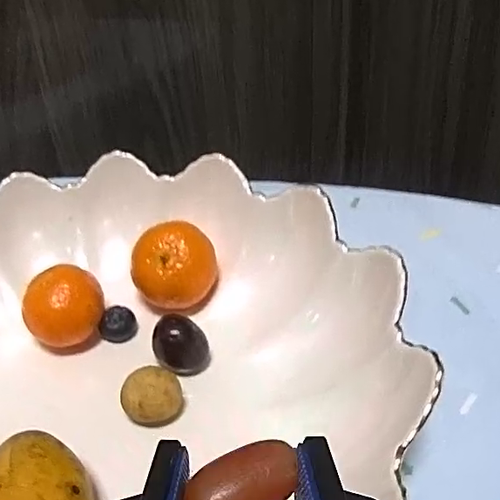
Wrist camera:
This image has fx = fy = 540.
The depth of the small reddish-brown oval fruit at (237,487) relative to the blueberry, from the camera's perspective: closer.
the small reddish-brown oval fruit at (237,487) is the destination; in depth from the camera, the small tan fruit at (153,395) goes closer
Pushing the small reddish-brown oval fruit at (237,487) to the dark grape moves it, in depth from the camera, farther
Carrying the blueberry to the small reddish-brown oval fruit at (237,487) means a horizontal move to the right in the frame.
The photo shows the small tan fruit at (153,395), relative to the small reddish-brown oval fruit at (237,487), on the left.
